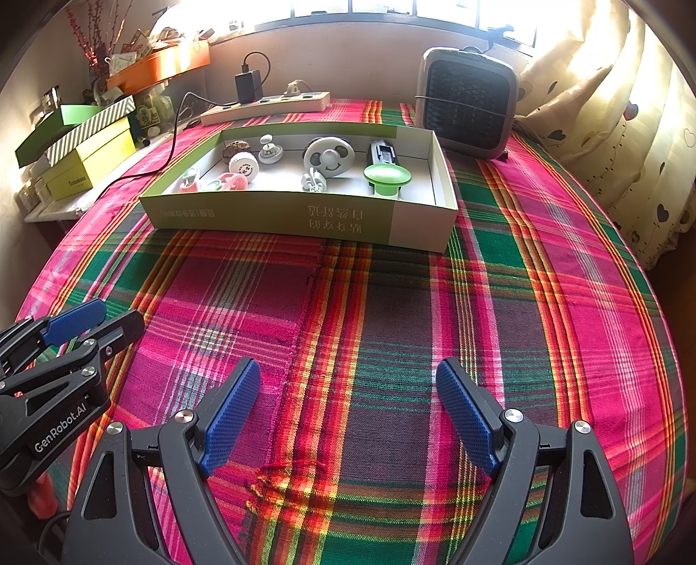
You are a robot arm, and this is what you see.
(1) Of the black block at pixel (383, 153) and the point at (421, 104), which sits deeper in the scene?
Options: the point at (421, 104) | the black block at pixel (383, 153)
Solution: the point at (421, 104)
(2) Which object has the greater depth, the shallow green cardboard box at pixel (279, 215) or the white panda-face disc at pixel (329, 157)?
Options: the shallow green cardboard box | the white panda-face disc
Solution: the white panda-face disc
(3) Could you estimate how far the point at (414, 99) is from the camera?
Options: 46.6 cm | 25.2 cm
Solution: 46.6 cm
(4) How far off is the point at (470, 388) from whoever took this picture?
Options: 8.4 cm | 15.5 cm
Solution: 8.4 cm
(5) I want to know how far the green cap at pixel (387, 176) is from the camera.
Options: 8.8 cm | 4.8 cm | 16.4 cm | 2.6 cm
Solution: 16.4 cm
(6) What's the depth of the grey fan heater at pixel (468, 109) in this frame?
Options: 42.7 cm | 22.2 cm | 11.6 cm | 6.0 cm
Solution: 22.2 cm
(7) Along the viewing direction, how far away is the point at (218, 463)?
Options: 6.2 cm | 11.2 cm | 20.1 cm | 3.5 cm
Solution: 6.2 cm
